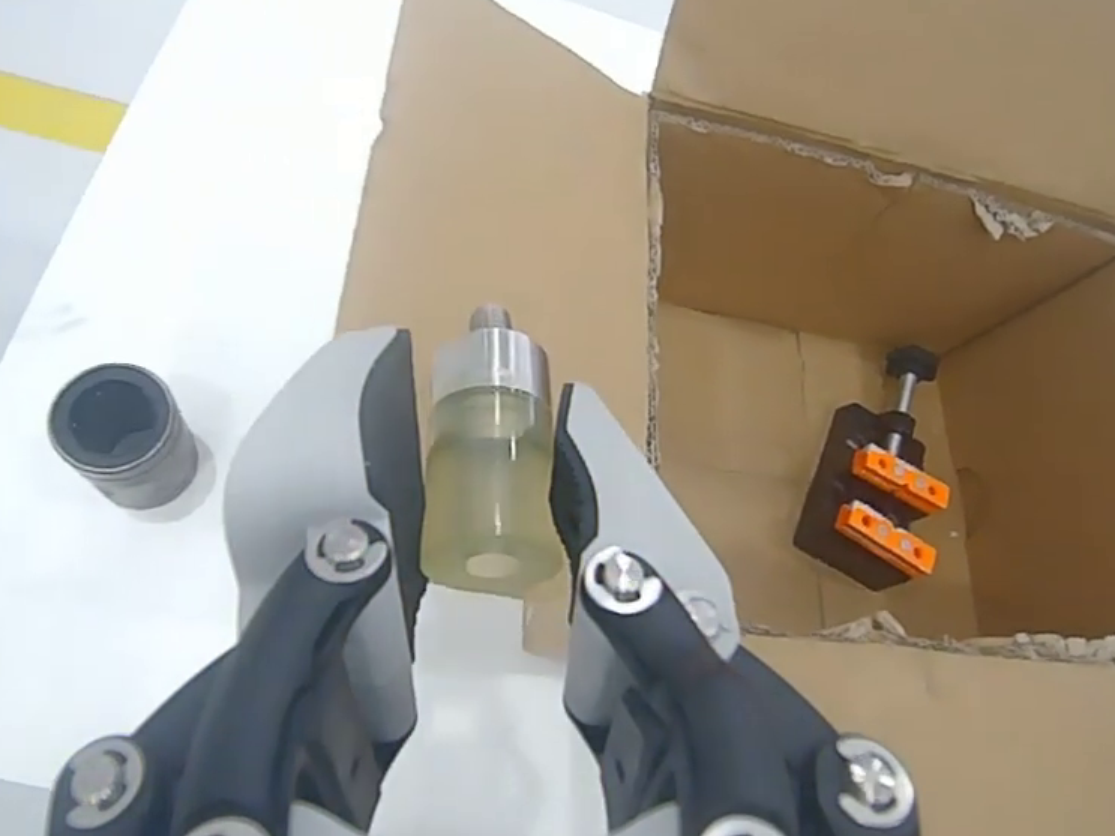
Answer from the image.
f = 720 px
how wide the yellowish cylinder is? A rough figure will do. Looks like 0.02m.
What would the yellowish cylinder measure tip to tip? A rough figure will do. Probably 0.05m.
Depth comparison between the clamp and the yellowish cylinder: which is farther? The clamp is the more distant one.
